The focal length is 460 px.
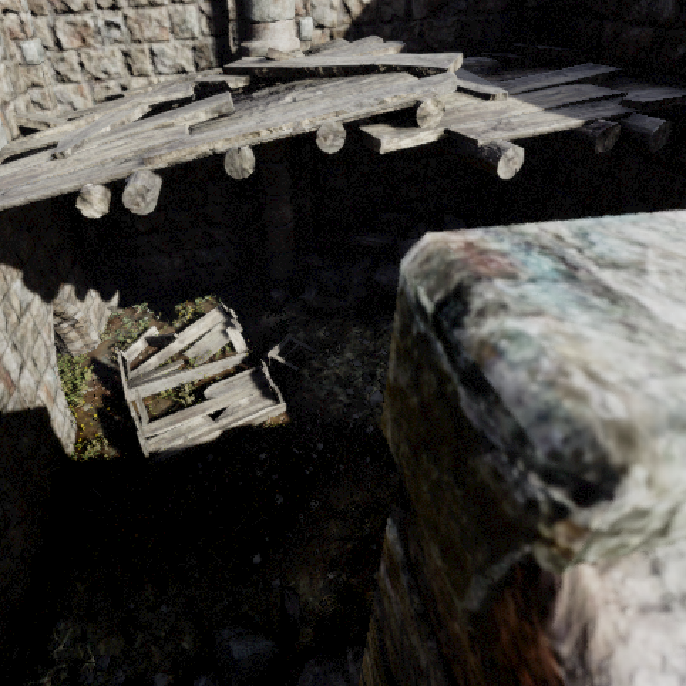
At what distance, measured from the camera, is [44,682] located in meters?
5.20

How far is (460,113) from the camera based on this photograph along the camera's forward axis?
15.7 feet

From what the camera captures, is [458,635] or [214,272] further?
[214,272]

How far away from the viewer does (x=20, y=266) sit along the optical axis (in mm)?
6052

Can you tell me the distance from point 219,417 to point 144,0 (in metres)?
6.63

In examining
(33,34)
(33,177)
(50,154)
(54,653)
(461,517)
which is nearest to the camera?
(461,517)

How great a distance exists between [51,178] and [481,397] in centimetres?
532

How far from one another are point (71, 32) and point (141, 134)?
3711mm

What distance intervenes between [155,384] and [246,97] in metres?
4.93

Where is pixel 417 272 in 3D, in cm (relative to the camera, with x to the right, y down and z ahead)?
(7, -7, 43)

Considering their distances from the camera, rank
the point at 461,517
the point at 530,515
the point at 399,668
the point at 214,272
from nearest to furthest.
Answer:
the point at 530,515 < the point at 461,517 < the point at 399,668 < the point at 214,272

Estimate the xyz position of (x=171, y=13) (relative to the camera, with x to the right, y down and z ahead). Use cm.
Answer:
(-270, -520, 661)

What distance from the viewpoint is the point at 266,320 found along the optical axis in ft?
29.9

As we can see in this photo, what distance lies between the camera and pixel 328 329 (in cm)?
887

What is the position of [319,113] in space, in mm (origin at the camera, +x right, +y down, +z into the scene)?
(-235, -2221, 4233)

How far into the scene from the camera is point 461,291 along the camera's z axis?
1.25 feet

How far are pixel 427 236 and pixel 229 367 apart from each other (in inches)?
322

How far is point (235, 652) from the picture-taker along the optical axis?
504cm

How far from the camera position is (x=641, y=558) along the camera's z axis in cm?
32

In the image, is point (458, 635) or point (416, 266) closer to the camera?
point (416, 266)

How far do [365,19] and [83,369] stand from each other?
808 centimetres

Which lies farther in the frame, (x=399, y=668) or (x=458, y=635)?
(x=399, y=668)

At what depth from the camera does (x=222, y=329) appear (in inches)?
340
